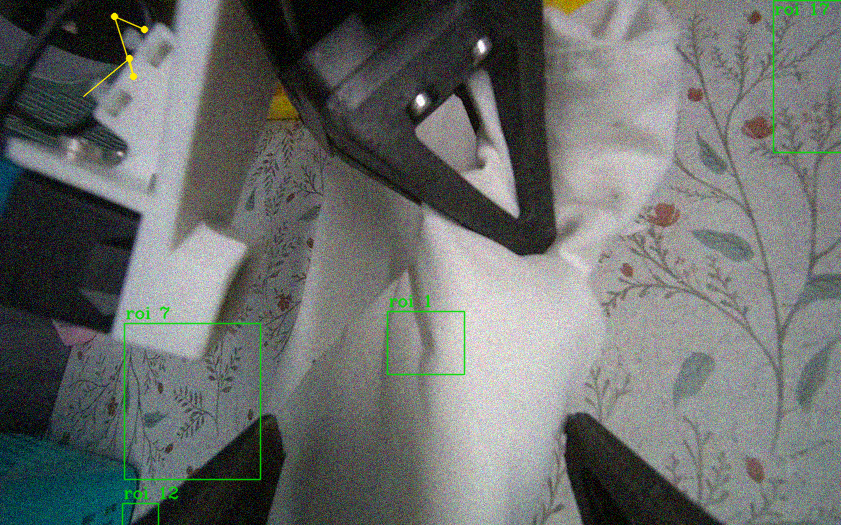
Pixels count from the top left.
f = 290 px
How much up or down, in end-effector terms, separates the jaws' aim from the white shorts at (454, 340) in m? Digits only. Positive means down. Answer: -0.036
